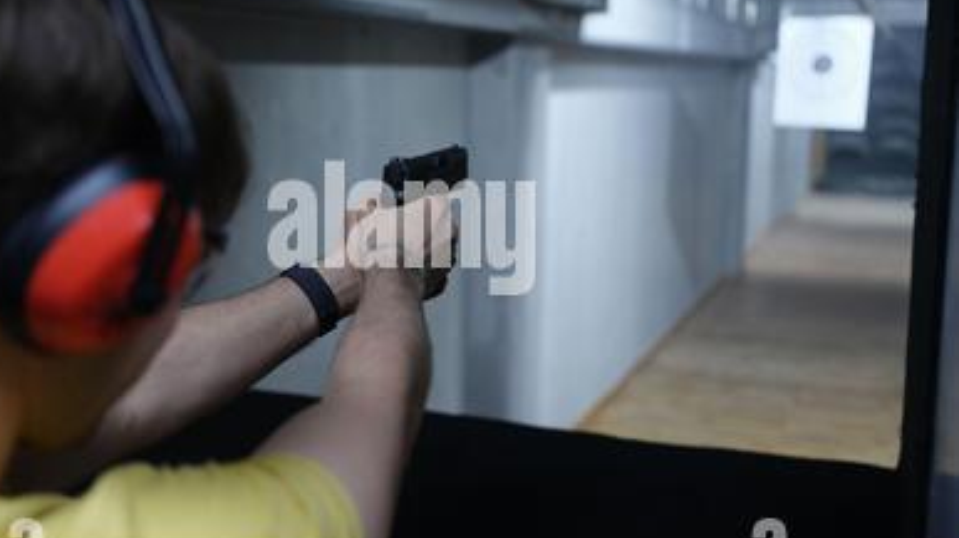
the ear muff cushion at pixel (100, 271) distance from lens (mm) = 826
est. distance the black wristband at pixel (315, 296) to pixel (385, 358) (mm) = 275
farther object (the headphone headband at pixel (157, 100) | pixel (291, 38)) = pixel (291, 38)
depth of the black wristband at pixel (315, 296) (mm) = 1305
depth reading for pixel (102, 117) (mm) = 843
